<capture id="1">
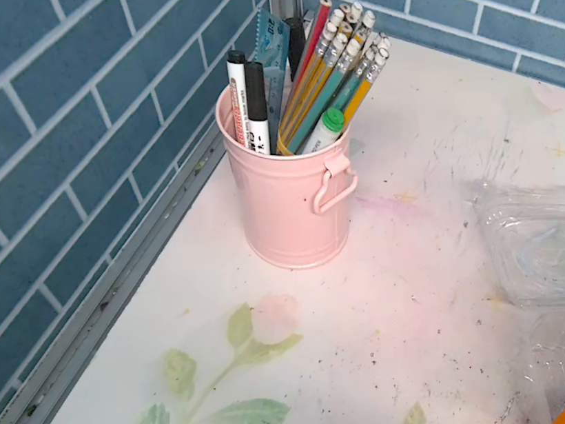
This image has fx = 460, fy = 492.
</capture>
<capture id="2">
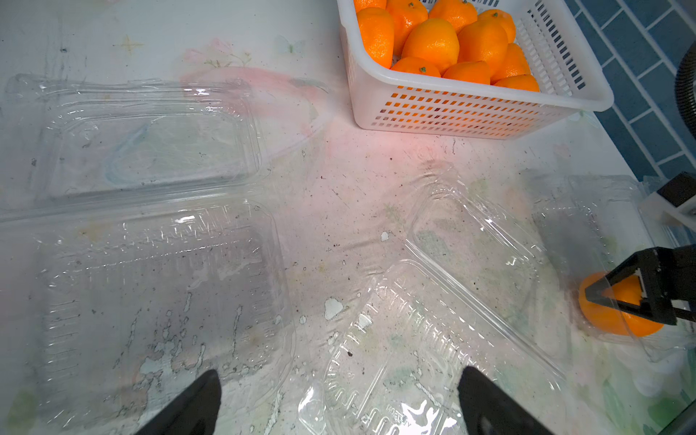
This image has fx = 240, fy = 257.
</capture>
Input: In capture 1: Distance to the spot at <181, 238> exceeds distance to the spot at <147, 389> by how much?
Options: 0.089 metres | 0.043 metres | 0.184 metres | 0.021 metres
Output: 0.089 metres
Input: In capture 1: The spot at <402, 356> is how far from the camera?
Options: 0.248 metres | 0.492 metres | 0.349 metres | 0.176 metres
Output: 0.349 metres
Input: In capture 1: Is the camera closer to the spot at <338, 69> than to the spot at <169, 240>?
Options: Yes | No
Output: Yes
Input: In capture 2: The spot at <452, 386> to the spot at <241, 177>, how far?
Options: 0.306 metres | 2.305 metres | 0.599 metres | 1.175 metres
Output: 0.306 metres
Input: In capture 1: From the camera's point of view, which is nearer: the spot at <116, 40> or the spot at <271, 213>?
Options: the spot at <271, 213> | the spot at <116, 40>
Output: the spot at <271, 213>
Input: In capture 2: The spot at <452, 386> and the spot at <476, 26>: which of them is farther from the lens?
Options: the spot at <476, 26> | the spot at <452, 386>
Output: the spot at <476, 26>
